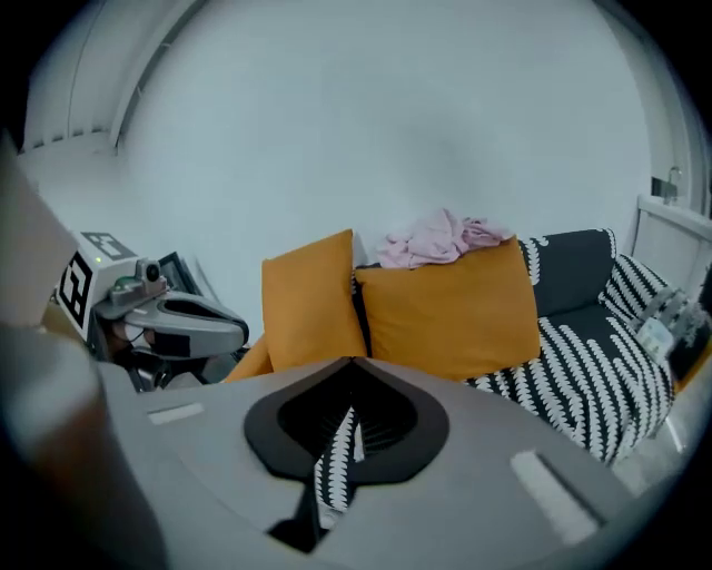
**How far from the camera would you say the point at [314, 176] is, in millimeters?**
~520 mm

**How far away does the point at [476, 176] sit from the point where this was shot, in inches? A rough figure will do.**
~16 in

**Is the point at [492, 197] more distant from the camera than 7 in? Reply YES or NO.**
YES

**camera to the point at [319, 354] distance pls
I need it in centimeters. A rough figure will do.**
~46 cm

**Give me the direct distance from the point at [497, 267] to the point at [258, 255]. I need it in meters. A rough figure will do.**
~0.92 m

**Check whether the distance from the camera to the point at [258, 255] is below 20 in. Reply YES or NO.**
NO

